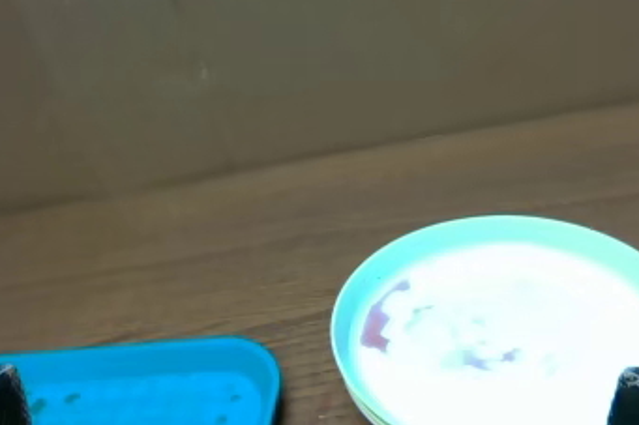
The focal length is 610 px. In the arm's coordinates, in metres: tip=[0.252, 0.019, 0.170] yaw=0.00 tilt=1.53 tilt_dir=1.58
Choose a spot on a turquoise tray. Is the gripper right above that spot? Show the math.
Turquoise tray: at (152, 410)
Spot straight below the gripper: below the picture
Error right in the picture: about -0.142 m
Error up in the picture: about 0.187 m
Picture right, in the arm's axes = (cos(yaw), sin(yaw)) = (cos(0.00), sin(0.00)) = (1.000, 0.000)
Picture up, in the arm's axes = (-sin(yaw), cos(yaw)) = (0.000, 1.000)
Move = error right * picture right + error up * picture up = -0.142 * (1.000, 0.000) + 0.187 * (0.000, 1.000) = (-0.142, 0.187) m
Target = tip + move = (0.252, 0.019) + (-0.142, 0.187) = (0.110, 0.206) m
Length of the move = sqrt((-0.142)^2 + 0.187^2) = 0.235 m
Lined up (within 0.02 m)? 0.235 >= 0.02, so no
